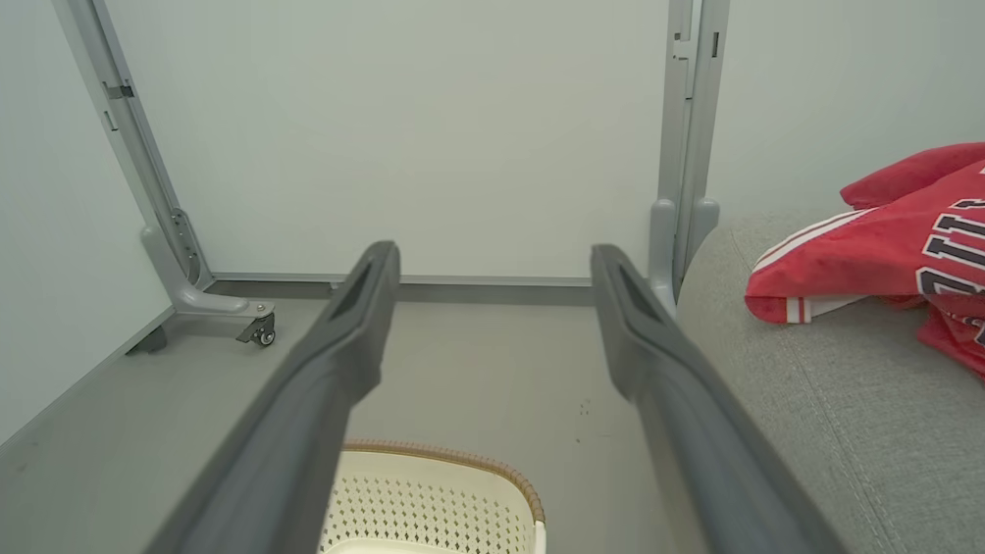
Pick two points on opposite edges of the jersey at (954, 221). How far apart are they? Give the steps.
True size ≈ 13.1 cm
Edges: (926, 342), (973, 143)
Apparent size = √((973 - 926)² + (342 - 143)²) = 204 px
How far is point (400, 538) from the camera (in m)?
0.547
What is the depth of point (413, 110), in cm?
81.8
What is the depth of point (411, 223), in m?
0.916
